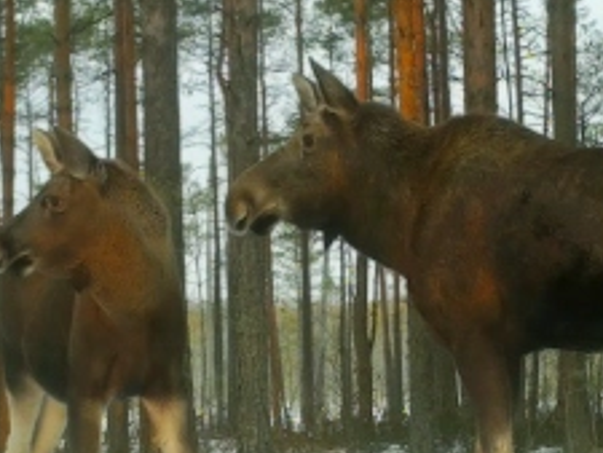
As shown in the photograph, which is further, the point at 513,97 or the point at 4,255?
the point at 513,97

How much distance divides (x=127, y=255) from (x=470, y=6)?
522 inches

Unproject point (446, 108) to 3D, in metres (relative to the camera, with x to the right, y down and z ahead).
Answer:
(2.83, -2.30, 28.29)

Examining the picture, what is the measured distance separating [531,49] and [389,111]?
86.7ft

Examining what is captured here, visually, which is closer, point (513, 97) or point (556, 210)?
point (556, 210)

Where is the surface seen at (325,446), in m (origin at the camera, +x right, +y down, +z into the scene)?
(0.42, 3.83, 25.18)

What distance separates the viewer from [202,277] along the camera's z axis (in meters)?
54.5

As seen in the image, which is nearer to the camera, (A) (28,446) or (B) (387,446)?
(A) (28,446)

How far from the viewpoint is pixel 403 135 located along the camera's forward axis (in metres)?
8.12

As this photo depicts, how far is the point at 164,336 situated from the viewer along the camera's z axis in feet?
24.2

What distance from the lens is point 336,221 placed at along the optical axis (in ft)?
26.8

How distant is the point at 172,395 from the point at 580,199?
7.49 feet

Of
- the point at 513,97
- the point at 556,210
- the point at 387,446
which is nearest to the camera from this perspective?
the point at 556,210

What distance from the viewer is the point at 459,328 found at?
752 cm

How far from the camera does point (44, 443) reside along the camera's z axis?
798cm

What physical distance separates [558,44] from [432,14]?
9733 millimetres

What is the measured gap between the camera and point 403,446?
2481 cm

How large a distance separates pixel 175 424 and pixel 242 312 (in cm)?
750

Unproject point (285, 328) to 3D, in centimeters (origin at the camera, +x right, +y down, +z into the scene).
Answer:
(-85, 542, 7704)

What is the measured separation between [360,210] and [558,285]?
1336 millimetres

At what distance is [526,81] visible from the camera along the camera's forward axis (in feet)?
110

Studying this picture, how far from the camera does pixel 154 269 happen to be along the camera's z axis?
7.47m

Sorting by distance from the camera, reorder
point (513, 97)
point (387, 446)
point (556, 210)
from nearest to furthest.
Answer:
point (556, 210), point (387, 446), point (513, 97)
